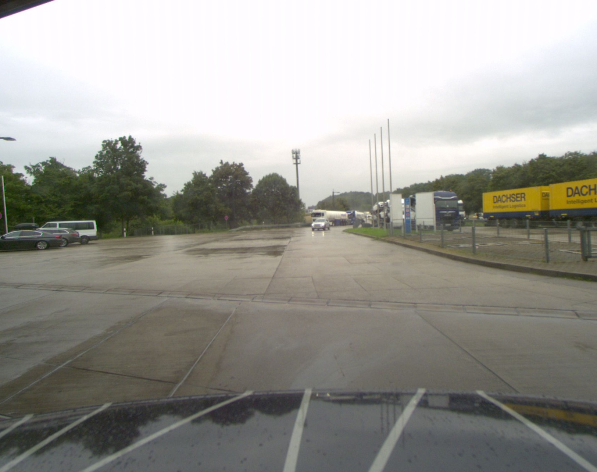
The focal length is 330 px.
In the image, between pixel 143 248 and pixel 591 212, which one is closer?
pixel 143 248

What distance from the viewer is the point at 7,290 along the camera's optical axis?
915cm

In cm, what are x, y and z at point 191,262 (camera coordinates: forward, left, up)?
(1379, 431, -108)

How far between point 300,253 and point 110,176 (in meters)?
34.0

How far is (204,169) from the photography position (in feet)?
184

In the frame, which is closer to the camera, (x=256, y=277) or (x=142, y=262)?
(x=256, y=277)

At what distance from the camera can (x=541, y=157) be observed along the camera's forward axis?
5216 cm

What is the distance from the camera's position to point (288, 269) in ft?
36.3

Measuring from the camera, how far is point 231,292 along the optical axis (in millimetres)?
7786

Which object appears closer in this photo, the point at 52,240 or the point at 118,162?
the point at 52,240

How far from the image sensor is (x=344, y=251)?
16.4m

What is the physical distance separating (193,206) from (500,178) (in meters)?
51.7

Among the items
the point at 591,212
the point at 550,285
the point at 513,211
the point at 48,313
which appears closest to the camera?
the point at 48,313

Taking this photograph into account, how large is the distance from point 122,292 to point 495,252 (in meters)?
11.8

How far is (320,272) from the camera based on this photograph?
1024 centimetres

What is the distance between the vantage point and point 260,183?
66463 millimetres

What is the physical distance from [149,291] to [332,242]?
1464 centimetres

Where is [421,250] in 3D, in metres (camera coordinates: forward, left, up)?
(14.62, -5.41, -0.65)

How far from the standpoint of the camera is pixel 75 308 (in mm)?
7049

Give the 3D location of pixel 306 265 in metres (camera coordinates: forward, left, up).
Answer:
(11.92, -0.30, -1.03)

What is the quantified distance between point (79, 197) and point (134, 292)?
4092 centimetres

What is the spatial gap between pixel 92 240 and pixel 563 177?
57.7 m

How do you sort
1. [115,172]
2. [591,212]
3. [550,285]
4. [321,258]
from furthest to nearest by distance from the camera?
[115,172], [591,212], [321,258], [550,285]
